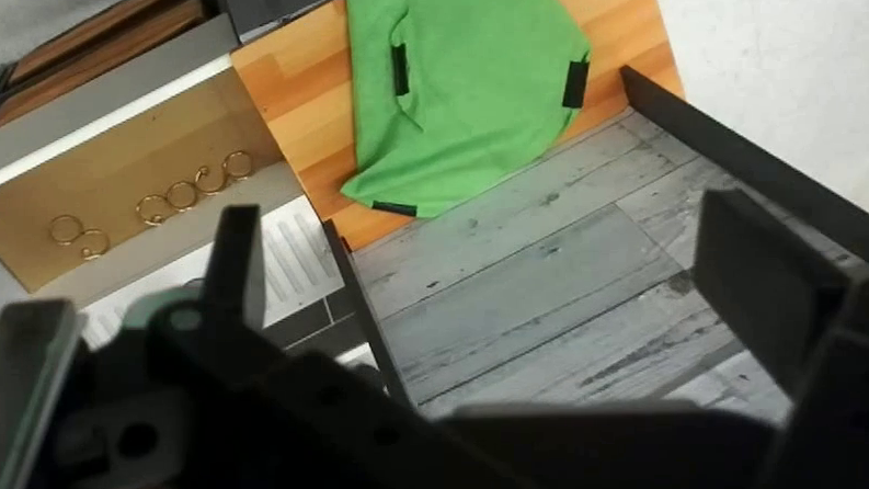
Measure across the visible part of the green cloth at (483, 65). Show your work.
Real size ~ 21.4 cm
Edge pixels: (352, 64), (569, 67)
Apparent size = sqrt((569 - 352)**2 + (67 - 64)**2) = 217 px
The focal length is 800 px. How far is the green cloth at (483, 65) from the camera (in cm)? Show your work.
Distance = focal length * real size / apparent size = 800 * 21.4 / 217 = 78.9 cm
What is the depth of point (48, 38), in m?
1.25
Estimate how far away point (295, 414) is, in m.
0.09
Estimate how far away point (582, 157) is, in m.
0.79
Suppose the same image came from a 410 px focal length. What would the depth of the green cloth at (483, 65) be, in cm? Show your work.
Distance = focal length * real size / apparent size = 410 * 21.4 / 217 = 40.4 cm
